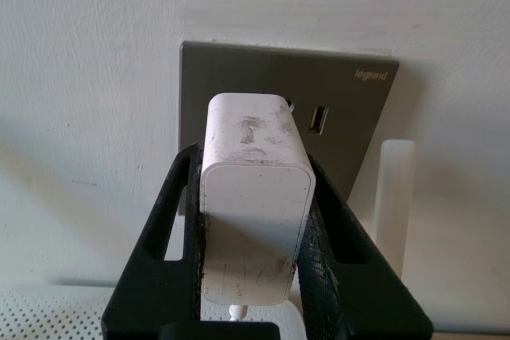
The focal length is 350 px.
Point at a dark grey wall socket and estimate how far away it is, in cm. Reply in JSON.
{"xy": [343, 103], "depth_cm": 15.2}
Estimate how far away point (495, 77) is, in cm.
15.4
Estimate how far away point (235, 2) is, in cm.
13.8
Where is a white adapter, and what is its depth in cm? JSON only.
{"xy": [254, 199], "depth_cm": 9.6}
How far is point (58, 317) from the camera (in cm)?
21.0
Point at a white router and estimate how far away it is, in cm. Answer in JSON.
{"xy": [32, 318], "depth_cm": 20.8}
